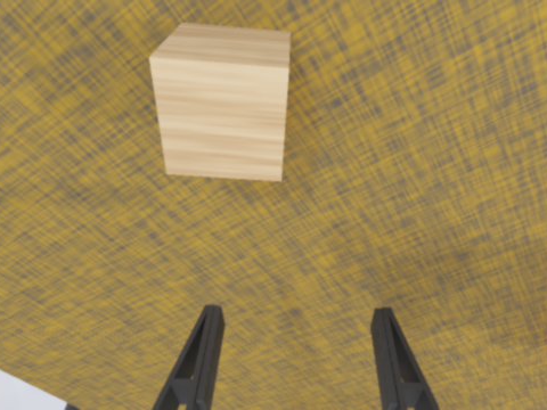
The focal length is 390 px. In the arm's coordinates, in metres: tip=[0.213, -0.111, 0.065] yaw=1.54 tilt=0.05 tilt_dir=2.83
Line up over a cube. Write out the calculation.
Cube: at (222, 100)
Spot straight below the gripper: (297, 198)
Offset right in the picture ≈ -0.020 m
Offset up in the picture ≈ 0.059 m
Picture right, in the arm's axes = (cos(yaw), sin(yaw)) = (cos(1.54), sin(1.54)) = (0.031, 1.000)
Picture up, in the arm's axes = (-sin(yaw), cos(yaw)) = (-1.000, 0.031)
Move = offset right × picture right + offset up × picture up = -0.020 × (0.031, 1.000) + 0.059 × (-1.000, 0.031) = (-0.060, -0.018) m
Target = tip + move = (0.213, -0.111) + (-0.060, -0.018) = (0.153, -0.129) m
Distance to move = √((-0.060)² + (-0.018)²) = 0.063 m
Lined up before moving (within 0.02 m)? 0.063 ≥ 0.02, so no
